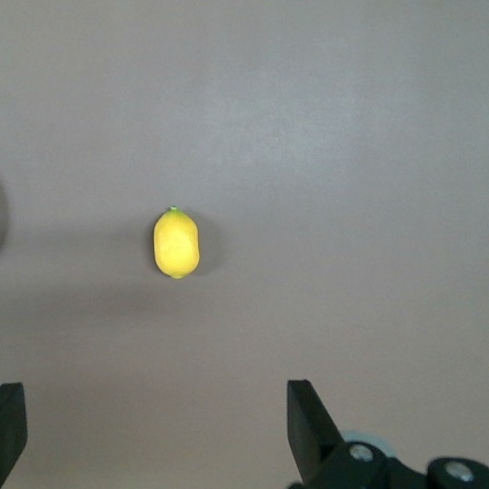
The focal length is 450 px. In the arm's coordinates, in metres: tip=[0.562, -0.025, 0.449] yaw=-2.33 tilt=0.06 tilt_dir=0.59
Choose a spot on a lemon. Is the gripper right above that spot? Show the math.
Lemon: pixel (176, 243)
Spot straight below the gripper: (192, 241)
Offset right in the image ~ -0.019 m
Offset up in the image ~ -0.002 m
Image right, in the arm's axes = (cos(yaw), sin(yaw)) = (cos(-2.33), sin(-2.33)) = (-0.688, -0.725)
Image up, in the arm's axes = (-sin(yaw), cos(yaw)) = (0.725, -0.688)
Move = offset right * image right + offset up * image up = -0.019 * (-0.688, -0.725) + (-0.002) * (0.725, -0.688) = (0.012, 0.015) m
Goal = tip + move = (0.562, -0.025) + (0.012, 0.015) = (0.574, -0.010) m
Length of the move = sqrt(0.012**2 + 0.015**2) = 0.019 m
Lined up (within 0.02 m)? 0.019 < 0.02, so yes
